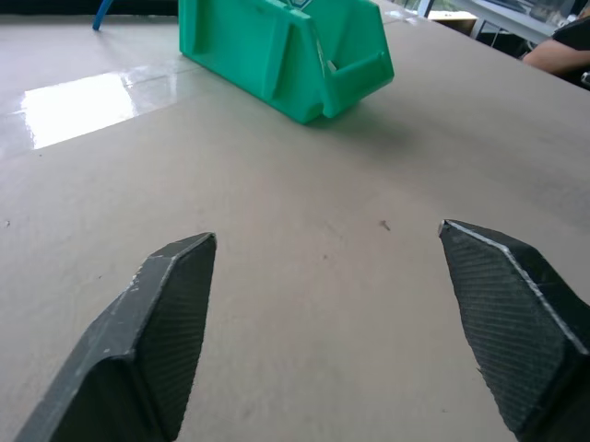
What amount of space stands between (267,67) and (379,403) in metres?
0.24

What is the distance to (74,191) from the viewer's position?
0.605 ft

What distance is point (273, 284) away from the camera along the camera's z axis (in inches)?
6.90

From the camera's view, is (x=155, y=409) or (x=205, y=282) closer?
(x=155, y=409)

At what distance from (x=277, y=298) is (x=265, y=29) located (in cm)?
20.0

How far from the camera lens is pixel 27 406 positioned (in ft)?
0.38

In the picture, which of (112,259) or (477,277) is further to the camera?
(112,259)

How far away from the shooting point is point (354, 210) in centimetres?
23.1

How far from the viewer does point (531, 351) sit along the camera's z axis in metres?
0.07

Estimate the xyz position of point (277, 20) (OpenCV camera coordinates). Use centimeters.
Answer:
(-1.3, -14.0, 25.2)

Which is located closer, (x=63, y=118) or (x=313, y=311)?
(x=313, y=311)

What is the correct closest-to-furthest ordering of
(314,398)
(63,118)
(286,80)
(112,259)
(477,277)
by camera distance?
(477,277), (314,398), (112,259), (63,118), (286,80)

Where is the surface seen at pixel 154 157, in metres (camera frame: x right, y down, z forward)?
(-0.087, -0.039, 0.221)

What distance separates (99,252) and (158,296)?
115mm

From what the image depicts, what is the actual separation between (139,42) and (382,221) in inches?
10.75

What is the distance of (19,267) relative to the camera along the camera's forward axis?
0.483 ft

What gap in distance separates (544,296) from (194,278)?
7.1 centimetres

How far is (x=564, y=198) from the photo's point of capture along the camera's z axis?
1.014 feet

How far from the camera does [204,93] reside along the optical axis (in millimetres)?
291

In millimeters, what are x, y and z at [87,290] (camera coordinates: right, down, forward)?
(-86, 29, 148)

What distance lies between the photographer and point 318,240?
0.20 meters

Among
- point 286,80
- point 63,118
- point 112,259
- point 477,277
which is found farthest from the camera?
point 286,80

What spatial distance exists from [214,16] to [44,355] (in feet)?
0.87
